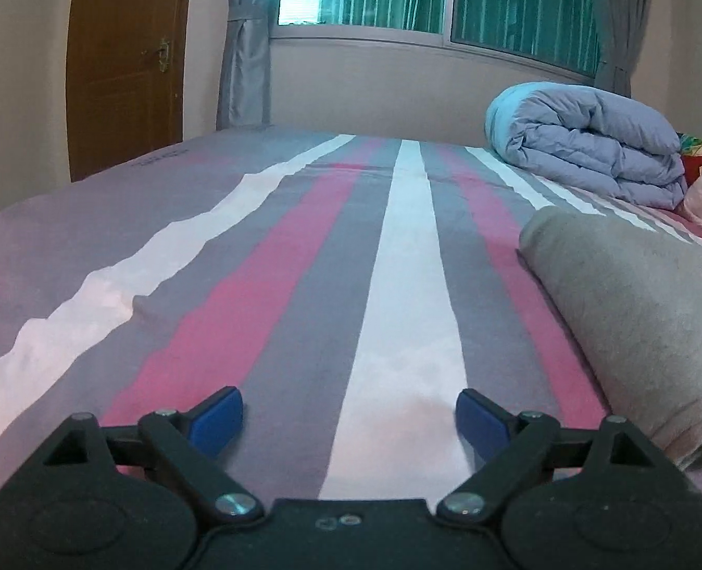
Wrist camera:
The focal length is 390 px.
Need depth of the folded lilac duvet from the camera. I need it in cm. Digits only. 77.9
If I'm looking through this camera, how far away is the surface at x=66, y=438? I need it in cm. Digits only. 7.1
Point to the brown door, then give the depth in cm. x=126, y=57, 149.7 centimetres
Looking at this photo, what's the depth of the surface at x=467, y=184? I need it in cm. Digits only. 58.8
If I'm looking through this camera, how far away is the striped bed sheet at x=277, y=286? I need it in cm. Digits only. 25.4
